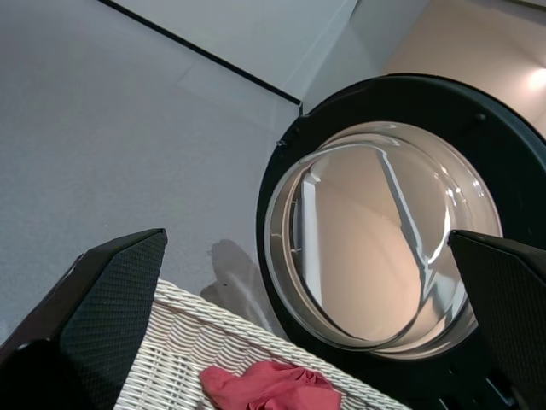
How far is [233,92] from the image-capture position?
1.546 m

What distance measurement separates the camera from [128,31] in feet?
4.708

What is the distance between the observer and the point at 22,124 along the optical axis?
2.626 feet

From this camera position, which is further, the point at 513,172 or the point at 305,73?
the point at 305,73

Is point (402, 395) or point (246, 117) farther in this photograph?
point (246, 117)

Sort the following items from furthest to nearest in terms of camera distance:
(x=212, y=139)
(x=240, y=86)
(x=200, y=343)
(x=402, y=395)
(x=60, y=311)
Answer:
(x=240, y=86) > (x=212, y=139) > (x=402, y=395) > (x=200, y=343) > (x=60, y=311)

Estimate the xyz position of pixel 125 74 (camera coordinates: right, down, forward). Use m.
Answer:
(-0.523, -0.477, 1.187)

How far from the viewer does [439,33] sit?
780mm

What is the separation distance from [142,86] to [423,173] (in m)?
1.118

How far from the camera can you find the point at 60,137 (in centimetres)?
83.3

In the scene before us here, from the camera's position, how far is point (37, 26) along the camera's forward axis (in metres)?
1.111

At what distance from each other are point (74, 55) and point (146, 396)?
1218 mm

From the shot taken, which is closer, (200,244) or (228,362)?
(228,362)

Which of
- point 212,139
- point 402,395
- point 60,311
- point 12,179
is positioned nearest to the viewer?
point 60,311

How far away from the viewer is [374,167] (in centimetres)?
38.6

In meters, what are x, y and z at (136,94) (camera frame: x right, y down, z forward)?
(-0.463, -0.387, 1.133)

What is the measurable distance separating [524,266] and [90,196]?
2.722 feet

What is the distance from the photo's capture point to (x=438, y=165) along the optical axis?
33.9 centimetres

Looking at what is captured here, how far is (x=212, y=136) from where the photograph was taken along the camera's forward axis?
46.99 inches

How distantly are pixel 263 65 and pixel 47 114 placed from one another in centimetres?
110.8

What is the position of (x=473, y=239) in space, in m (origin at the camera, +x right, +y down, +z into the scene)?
(0.060, 0.010, 0.099)

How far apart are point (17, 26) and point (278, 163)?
1.106 meters

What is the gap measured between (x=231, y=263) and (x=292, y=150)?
41.8 cm
